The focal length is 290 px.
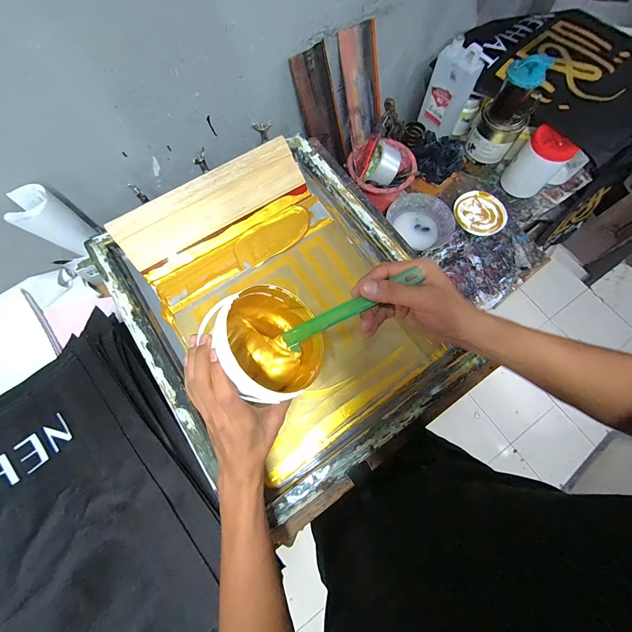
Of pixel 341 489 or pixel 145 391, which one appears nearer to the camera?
pixel 341 489

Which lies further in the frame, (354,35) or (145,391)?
(354,35)

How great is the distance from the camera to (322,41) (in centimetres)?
59.3

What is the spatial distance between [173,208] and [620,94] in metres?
1.060

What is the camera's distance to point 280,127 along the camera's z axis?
26.79 inches

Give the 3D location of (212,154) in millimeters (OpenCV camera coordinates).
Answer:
(-235, -365, 649)

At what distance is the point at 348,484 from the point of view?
436 mm

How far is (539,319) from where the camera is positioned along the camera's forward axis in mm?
1515

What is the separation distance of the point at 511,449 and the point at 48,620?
1.542m

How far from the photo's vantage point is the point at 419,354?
0.483 metres

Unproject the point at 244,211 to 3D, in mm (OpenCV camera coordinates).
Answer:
(-135, -198, 543)

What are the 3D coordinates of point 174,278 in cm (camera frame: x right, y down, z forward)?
(-25.8, -6.8, 52.4)

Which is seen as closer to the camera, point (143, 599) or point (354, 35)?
point (143, 599)

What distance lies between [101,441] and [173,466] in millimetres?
146

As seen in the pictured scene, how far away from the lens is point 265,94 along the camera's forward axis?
0.612 meters

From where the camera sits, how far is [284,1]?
51.9 centimetres

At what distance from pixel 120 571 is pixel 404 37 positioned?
119.6 cm

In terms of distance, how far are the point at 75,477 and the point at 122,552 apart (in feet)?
0.505

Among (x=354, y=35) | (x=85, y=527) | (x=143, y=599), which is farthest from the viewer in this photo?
(x=354, y=35)

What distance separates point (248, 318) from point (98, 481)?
414mm

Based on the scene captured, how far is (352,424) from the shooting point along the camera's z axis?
45.6 cm

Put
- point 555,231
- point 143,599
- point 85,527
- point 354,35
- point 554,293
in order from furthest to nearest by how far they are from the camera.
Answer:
point 554,293
point 555,231
point 354,35
point 85,527
point 143,599

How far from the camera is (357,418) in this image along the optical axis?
45.8cm
